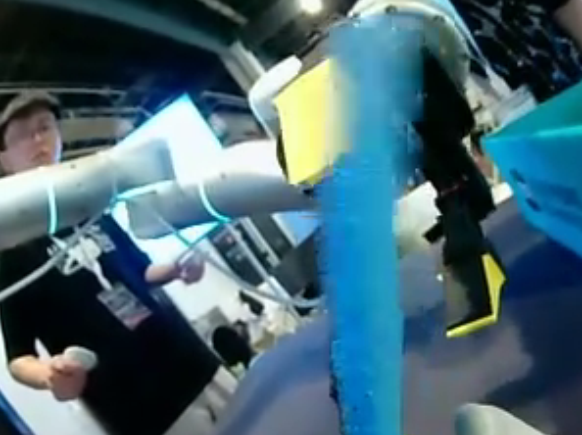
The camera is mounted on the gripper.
### Which has the larger distance to the camera, the spot at pixel column 161, row 28 or the spot at pixel column 269, row 12?
the spot at pixel column 269, row 12

### Which has the larger distance to the camera, the spot at pixel column 514, row 275 or the spot at pixel column 287, row 28?
the spot at pixel column 287, row 28

### Which has the larger distance to the camera, the spot at pixel column 265, row 30 or the spot at pixel column 547, row 241?
the spot at pixel column 265, row 30

### How far would I have to move to get from the spot at pixel column 514, row 275 to the spot at pixel column 287, row 28 in a straight line in centimeters?
about 712 cm

